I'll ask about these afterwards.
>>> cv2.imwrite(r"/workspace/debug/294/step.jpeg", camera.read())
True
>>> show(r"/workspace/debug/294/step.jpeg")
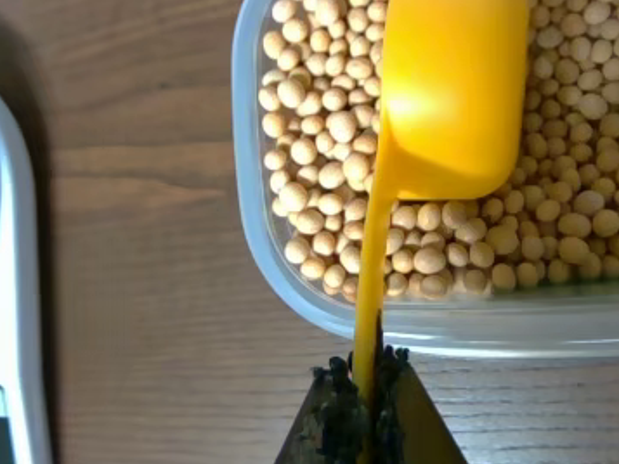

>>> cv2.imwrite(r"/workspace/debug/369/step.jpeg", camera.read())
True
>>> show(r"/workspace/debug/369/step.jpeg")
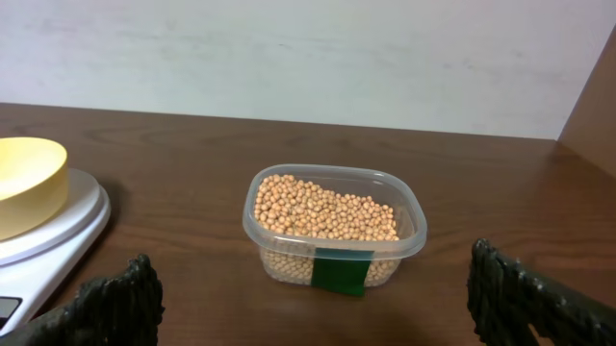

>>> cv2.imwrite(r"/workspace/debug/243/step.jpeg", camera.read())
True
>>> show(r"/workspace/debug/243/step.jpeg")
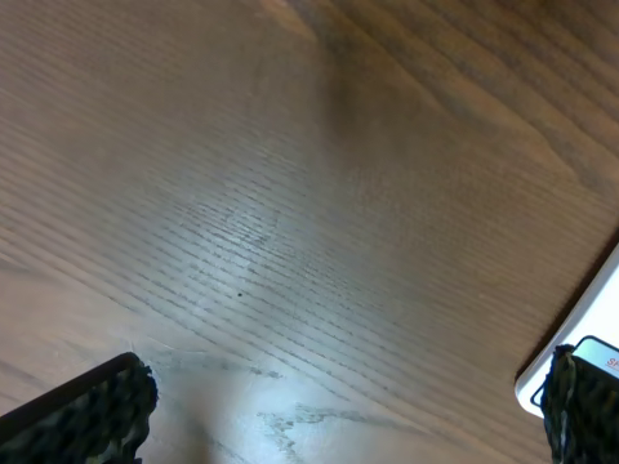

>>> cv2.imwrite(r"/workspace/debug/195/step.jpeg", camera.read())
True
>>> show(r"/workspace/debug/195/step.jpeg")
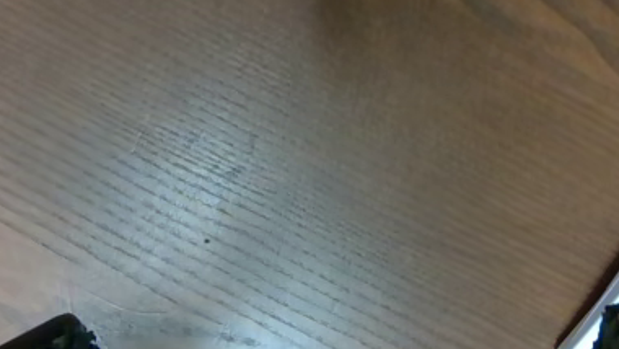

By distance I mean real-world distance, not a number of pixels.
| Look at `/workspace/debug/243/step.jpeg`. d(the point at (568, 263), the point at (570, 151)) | 2.5 in. |
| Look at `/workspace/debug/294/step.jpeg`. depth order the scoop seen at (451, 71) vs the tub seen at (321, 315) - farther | The tub. |
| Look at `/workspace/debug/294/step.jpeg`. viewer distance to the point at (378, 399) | 3.2 in. |
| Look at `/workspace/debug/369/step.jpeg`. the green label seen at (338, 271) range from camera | 10.5 in. |
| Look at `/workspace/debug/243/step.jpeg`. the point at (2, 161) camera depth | 9.3 in. |
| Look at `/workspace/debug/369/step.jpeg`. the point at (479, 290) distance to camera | 3.5 in. |
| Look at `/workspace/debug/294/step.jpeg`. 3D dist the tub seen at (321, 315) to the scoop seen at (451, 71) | 2.7 in. |
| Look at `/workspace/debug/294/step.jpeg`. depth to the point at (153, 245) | 10.2 in. |
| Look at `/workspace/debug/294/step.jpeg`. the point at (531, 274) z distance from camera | 5.5 in. |
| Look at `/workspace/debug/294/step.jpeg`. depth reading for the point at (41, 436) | 10.6 in. |
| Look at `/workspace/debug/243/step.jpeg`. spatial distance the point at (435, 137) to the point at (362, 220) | 2.4 in. |
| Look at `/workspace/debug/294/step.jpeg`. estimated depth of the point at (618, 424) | 7.1 in. |
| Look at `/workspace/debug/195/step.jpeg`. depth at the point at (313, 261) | 9.7 in. |
